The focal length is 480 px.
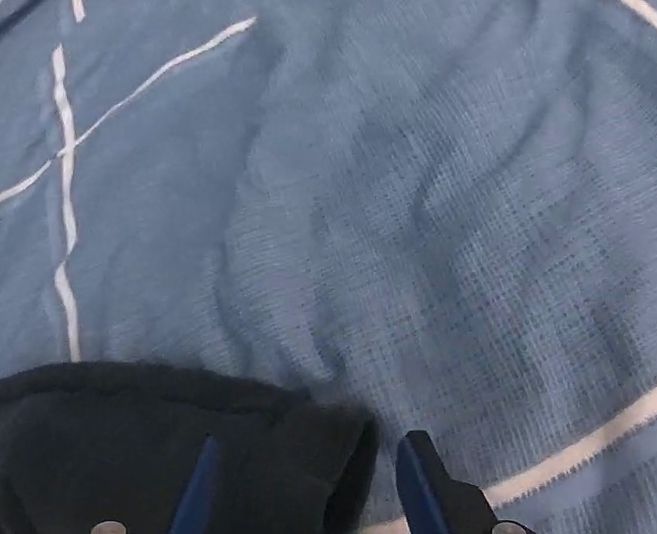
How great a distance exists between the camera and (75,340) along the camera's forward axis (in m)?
0.23

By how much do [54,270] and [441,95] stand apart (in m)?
0.24

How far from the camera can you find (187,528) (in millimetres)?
78

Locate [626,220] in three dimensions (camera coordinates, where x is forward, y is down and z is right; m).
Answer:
(0.138, -0.018, 0.099)

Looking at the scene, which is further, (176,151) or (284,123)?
(176,151)

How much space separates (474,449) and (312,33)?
0.21 metres

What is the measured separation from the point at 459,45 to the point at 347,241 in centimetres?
10.7

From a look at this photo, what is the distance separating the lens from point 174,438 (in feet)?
0.50

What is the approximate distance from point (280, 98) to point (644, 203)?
0.548ft

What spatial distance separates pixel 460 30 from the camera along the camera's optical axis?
200 millimetres

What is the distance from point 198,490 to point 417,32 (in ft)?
0.69

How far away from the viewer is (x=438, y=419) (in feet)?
0.46

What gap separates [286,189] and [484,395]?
115 millimetres

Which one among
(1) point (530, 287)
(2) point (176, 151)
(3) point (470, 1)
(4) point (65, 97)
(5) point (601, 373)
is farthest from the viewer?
(4) point (65, 97)

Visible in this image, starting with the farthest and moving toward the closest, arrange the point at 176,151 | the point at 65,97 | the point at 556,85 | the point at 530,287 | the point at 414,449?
the point at 65,97, the point at 176,151, the point at 556,85, the point at 530,287, the point at 414,449

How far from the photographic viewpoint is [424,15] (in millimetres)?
211

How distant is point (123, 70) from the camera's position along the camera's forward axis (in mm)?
309

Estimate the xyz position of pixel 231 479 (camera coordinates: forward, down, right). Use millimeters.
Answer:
(129, 62, -28)

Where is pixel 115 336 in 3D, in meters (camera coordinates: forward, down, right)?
(0.218, 0.033, -0.105)

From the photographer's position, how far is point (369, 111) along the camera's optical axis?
0.20 m

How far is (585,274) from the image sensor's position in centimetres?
13.8

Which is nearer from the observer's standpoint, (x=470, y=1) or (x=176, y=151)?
(x=470, y=1)

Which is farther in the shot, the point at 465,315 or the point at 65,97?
the point at 65,97
